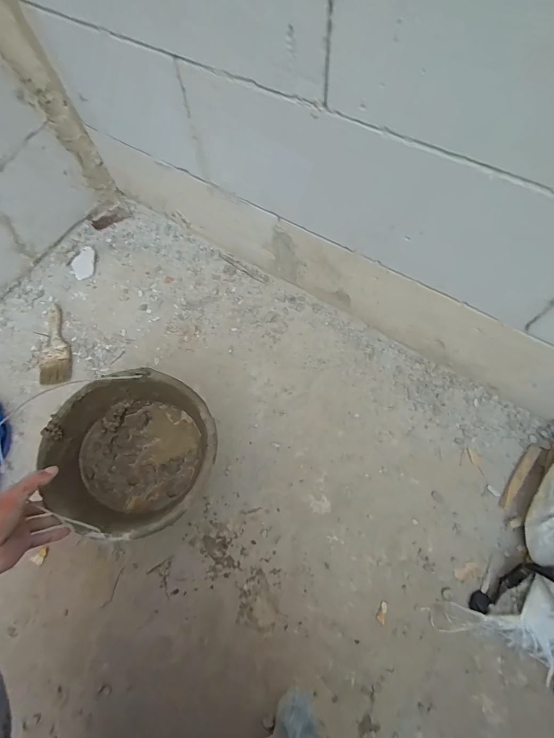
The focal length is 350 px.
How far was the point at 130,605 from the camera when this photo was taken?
0.579 m

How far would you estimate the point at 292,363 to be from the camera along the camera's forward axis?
0.744 m

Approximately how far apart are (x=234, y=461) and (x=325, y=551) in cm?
22.3

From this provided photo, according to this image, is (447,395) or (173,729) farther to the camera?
(447,395)

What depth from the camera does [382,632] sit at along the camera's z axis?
0.543 meters

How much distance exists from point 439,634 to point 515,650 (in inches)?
4.20

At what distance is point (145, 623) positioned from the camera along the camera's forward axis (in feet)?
1.860

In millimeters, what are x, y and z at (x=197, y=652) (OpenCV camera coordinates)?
(-124, 445, 543)

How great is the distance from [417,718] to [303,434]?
441 mm

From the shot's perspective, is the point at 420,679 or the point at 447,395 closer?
the point at 420,679

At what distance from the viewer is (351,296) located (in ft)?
2.307

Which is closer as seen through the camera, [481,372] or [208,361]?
[481,372]

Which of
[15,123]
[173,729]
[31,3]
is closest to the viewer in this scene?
[173,729]

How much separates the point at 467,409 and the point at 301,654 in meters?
0.517

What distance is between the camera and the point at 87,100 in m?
0.715

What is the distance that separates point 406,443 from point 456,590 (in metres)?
0.241

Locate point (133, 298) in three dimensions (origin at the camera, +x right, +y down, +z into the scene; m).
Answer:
(-0.343, -0.168, 0.828)

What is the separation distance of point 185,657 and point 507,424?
27.13 inches

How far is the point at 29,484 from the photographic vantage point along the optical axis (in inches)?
16.91

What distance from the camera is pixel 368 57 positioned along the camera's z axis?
0.352 metres

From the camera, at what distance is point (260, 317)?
30.91 inches

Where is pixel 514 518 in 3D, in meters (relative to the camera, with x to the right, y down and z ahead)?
(0.401, 0.253, 0.586)

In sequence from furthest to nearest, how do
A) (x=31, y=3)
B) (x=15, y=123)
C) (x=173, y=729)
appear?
(x=15, y=123)
(x=31, y=3)
(x=173, y=729)
